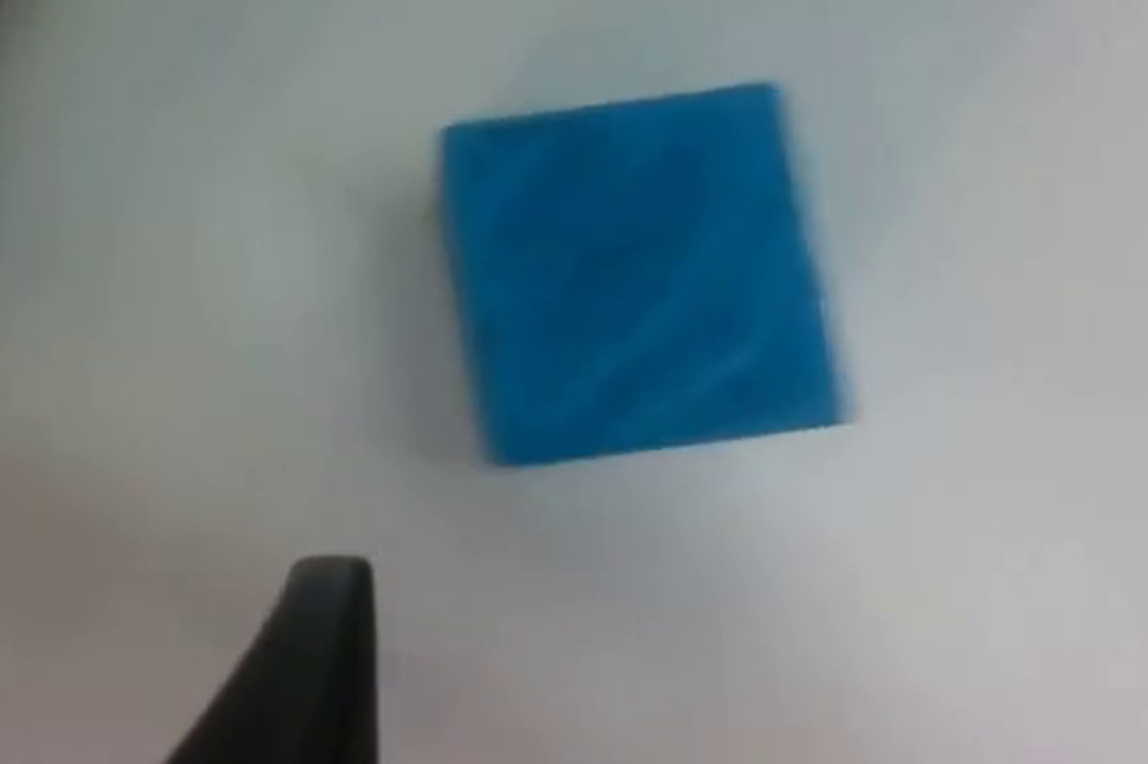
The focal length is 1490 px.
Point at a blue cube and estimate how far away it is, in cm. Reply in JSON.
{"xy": [631, 256], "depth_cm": 20.4}
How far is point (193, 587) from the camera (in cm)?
24.3
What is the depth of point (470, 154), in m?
0.21
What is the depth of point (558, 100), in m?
0.26
